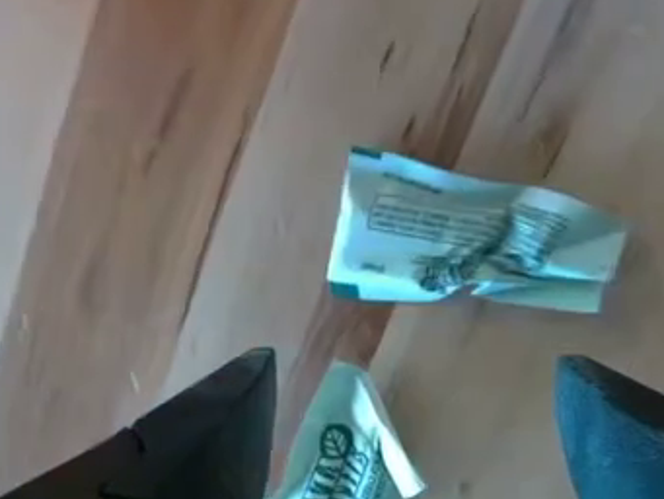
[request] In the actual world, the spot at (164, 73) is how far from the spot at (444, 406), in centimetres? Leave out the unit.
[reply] 10.0
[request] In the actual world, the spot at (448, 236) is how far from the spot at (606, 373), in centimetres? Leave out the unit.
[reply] 4.8
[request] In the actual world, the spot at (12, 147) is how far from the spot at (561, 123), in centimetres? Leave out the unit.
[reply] 13.0
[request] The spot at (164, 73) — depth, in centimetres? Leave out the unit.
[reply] 14.9
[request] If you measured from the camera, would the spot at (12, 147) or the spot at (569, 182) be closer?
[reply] spot at (569, 182)
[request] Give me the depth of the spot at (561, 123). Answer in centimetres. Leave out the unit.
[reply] 13.0
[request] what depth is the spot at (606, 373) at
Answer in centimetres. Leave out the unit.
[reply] 9.3
